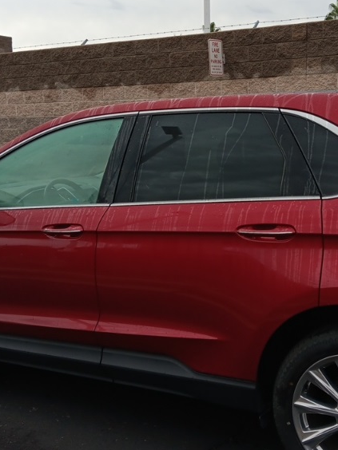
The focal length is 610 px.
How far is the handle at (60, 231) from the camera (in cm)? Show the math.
Endpoints: (42, 230), (83, 230)
Actual span: about 19.9 cm
Apparent span = 83 - 42 = 41 px
Depth = focal length * actual span / apparent span = 610 * 19.9 / 41 = 296.1 cm
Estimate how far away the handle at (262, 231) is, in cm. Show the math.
Endpoints: (236, 231), (295, 232)
Actual span: about 24.1 cm
Apparent span = sqrt((295 - 236)^2 + (232 - 231)^2) = 59 px
Depth = focal length * actual span / apparent span = 610 * 24.1 / 59 = 249.2 cm
